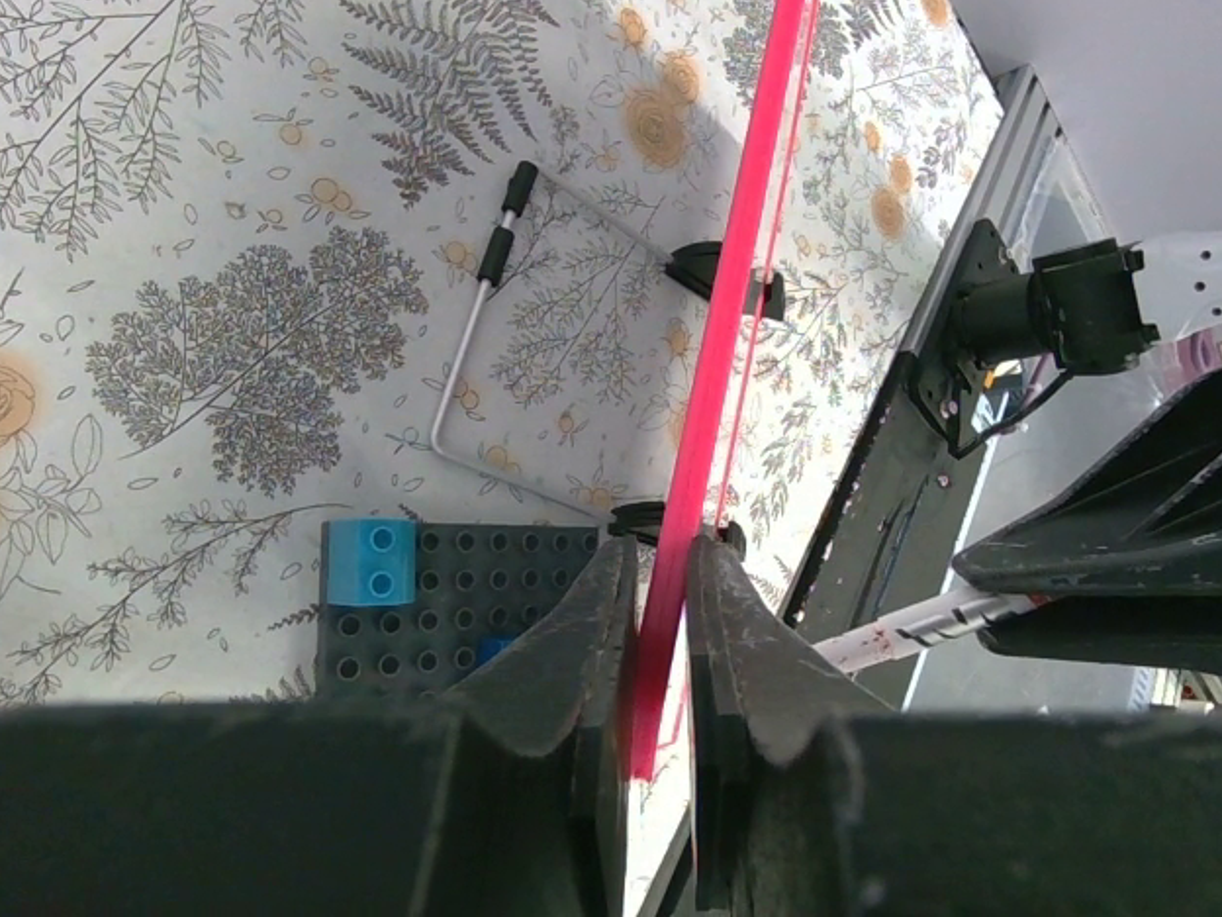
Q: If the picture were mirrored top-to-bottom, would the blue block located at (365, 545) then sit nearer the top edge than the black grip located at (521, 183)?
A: yes
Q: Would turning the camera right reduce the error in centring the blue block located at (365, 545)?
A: no
